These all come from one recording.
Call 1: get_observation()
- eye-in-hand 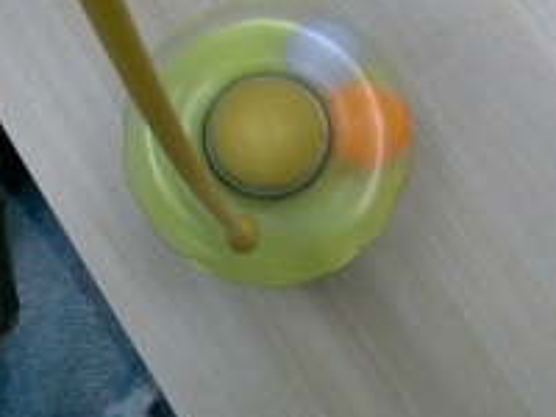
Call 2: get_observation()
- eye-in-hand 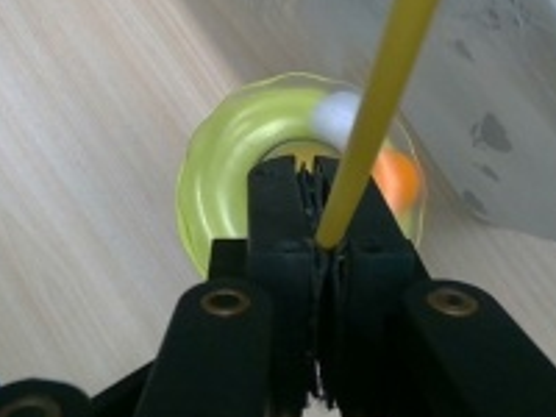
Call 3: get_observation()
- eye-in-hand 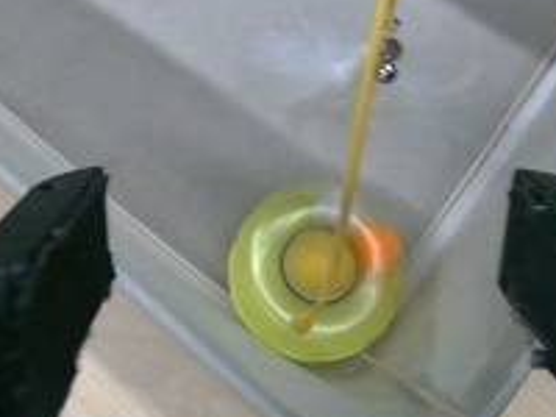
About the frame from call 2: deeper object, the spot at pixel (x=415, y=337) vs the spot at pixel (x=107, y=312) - The spot at pixel (x=107, y=312)
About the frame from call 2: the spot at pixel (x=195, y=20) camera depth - 37.0cm
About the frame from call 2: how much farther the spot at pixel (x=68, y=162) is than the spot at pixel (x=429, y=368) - 30.7cm
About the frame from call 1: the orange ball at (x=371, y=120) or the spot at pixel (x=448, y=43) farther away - The spot at pixel (x=448, y=43)
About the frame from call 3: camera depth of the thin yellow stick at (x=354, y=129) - 35.5cm
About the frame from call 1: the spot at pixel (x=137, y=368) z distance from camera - 26.0cm
